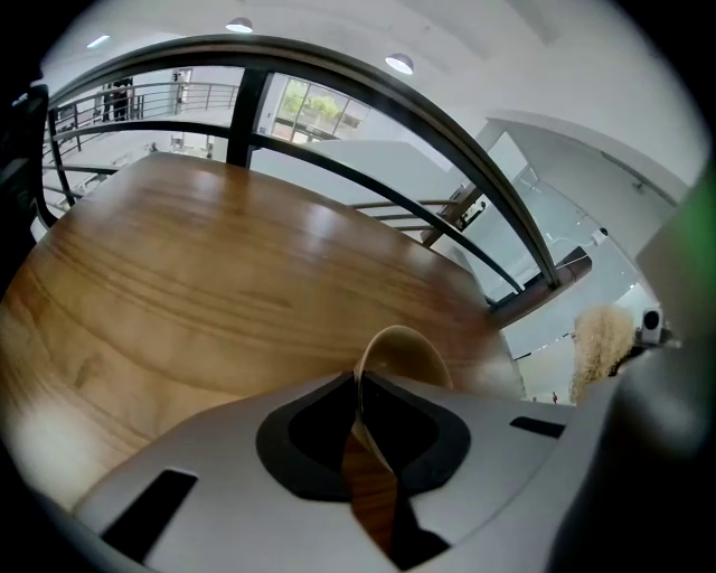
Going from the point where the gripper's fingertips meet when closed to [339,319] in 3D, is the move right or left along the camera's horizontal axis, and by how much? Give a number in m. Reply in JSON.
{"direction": "left", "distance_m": 0.026}

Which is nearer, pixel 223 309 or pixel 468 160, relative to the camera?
pixel 223 309

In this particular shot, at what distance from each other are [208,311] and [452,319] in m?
0.376

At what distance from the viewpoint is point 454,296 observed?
1.202ft

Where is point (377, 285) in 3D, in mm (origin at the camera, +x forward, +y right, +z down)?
(252, 33, -3)

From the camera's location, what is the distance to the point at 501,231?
2.637m

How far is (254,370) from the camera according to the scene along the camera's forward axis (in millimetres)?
124

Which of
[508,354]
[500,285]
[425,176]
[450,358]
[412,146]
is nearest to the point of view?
[450,358]

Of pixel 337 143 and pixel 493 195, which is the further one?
pixel 337 143

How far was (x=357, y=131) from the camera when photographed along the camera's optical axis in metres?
1.382

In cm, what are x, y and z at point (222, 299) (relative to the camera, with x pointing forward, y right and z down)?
(14.0, -13.0, 1.1)

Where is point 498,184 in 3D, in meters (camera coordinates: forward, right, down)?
(0.347, 0.401, -0.293)

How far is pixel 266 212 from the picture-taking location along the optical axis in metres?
0.233

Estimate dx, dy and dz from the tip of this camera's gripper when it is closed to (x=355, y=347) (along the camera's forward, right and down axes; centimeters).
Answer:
(6.9, -0.9, 1.2)

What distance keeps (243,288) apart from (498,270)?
90.8 cm

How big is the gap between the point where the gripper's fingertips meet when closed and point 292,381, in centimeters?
7.3

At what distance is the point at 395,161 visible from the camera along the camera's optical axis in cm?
151.0

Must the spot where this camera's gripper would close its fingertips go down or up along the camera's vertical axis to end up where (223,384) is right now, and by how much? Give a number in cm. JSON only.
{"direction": "down", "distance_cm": 2.5}

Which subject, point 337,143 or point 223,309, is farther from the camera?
point 337,143

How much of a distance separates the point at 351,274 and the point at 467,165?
0.423 meters

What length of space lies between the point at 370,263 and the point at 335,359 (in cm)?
16.8

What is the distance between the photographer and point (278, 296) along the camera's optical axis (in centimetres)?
17.1

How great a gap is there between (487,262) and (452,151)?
1.599 ft

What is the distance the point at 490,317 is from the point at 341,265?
0.477 m

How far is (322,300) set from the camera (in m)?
0.194

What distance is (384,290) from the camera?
0.254 meters

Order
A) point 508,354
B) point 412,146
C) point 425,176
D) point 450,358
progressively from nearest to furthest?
point 450,358
point 508,354
point 412,146
point 425,176
